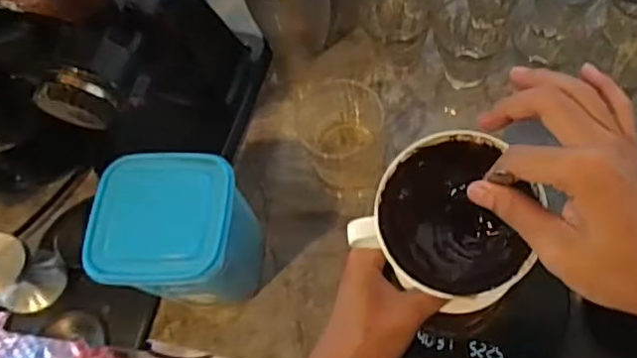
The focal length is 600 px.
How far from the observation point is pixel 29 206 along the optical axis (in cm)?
68.6

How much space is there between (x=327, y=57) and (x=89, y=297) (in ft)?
1.10

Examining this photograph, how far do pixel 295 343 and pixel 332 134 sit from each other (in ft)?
0.70

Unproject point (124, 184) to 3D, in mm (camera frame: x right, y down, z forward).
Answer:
(-138, 2, 493)

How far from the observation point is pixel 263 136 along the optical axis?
2.196ft

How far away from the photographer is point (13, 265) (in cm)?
58.0

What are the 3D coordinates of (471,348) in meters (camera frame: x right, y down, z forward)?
(0.140, 0.153, 0.540)

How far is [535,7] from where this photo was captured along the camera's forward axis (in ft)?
2.05

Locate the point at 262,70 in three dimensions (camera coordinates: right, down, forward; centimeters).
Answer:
(-5.9, -12.4, 69.9)

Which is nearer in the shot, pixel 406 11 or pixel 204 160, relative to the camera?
pixel 204 160

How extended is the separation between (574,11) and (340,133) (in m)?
0.29

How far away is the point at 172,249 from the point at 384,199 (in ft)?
0.55

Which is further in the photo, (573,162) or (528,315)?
(528,315)

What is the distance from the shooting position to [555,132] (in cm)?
31.9

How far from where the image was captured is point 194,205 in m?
0.48

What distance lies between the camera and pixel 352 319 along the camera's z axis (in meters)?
0.45

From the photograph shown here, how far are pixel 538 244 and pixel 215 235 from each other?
0.25 meters

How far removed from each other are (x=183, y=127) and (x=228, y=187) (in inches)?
7.72

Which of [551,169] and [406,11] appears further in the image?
[406,11]

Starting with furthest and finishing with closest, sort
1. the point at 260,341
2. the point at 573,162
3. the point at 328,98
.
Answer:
the point at 328,98 → the point at 260,341 → the point at 573,162

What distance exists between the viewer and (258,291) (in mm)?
615

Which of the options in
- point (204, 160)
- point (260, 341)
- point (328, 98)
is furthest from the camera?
point (328, 98)

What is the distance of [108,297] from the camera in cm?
62.1
